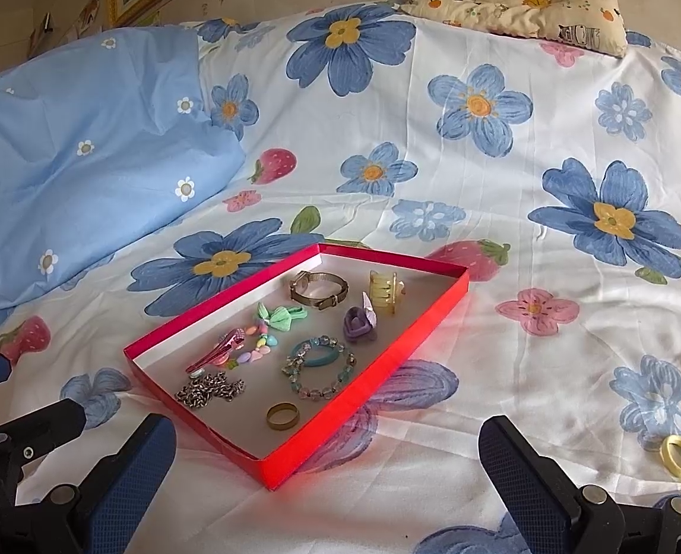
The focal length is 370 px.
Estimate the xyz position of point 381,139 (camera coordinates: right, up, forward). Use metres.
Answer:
(0.077, 0.254, 0.638)

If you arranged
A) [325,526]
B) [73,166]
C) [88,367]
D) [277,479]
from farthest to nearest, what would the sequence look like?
1. [73,166]
2. [88,367]
3. [277,479]
4. [325,526]

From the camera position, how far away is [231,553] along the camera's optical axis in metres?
0.13

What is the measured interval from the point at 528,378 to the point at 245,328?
260mm

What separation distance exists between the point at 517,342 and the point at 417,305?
0.11 metres

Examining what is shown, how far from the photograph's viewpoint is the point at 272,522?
146 millimetres

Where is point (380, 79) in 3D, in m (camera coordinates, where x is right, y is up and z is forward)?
(0.075, 0.360, 0.596)

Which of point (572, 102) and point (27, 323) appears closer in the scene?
point (27, 323)

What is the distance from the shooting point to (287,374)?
0.912ft

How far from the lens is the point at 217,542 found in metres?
0.13

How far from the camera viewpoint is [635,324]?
26.0 cm

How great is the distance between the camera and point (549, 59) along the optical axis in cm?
46.9

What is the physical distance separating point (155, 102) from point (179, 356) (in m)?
0.75

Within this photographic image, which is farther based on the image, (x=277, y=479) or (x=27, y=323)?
(x=27, y=323)

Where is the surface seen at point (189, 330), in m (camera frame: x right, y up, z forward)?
(-0.152, -0.052, 0.343)

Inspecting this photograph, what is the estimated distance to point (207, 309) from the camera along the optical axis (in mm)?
360

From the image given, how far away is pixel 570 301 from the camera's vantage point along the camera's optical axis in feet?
1.02

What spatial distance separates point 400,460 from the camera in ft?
0.60

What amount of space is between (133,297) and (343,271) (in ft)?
0.92

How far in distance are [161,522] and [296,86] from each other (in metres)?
0.75

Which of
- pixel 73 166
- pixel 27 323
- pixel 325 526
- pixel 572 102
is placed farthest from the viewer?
pixel 73 166

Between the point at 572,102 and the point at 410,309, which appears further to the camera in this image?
the point at 572,102
